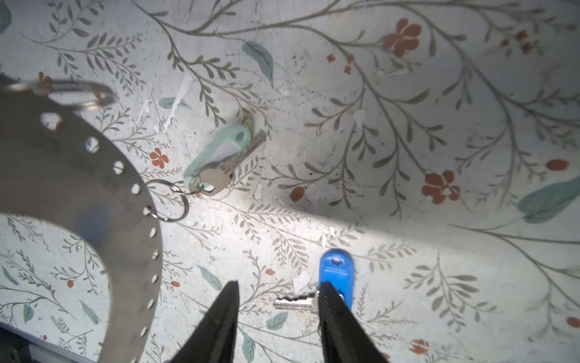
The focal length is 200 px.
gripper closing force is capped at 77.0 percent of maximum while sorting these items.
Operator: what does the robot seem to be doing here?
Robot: it seems to be picking up keys from a patterned tablecloth.
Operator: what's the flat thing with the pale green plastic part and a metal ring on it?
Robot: a key with a mint tag
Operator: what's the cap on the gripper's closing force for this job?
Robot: the closing force is capped at 77.0 percent of maximum.
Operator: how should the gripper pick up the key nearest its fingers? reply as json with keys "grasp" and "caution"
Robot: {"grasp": "close the fingers gently across the plastic tag", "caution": "it lies flat, so avoid pressing hard into the table or snagging the cloth"}
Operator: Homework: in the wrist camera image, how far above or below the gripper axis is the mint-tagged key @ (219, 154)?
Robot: 40 mm up
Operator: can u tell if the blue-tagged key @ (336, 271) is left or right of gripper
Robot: Right
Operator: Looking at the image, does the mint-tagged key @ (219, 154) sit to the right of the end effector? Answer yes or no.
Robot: No
